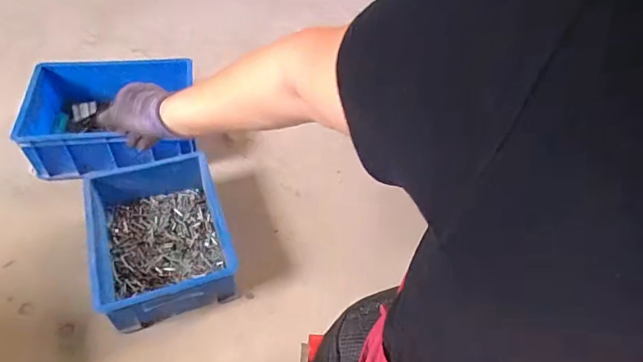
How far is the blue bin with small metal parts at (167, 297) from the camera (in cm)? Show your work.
Endpoints: (142, 164), (173, 315)
Real span ≈ 34.0 cm
Span in pixels = √((173 − 142)² + (315 − 164)²) = 154 px
Focal length ≈ 430 px
Depth = focal length × real span / span in pixels = 430 × 34.0 / 154 = 94.9 cm
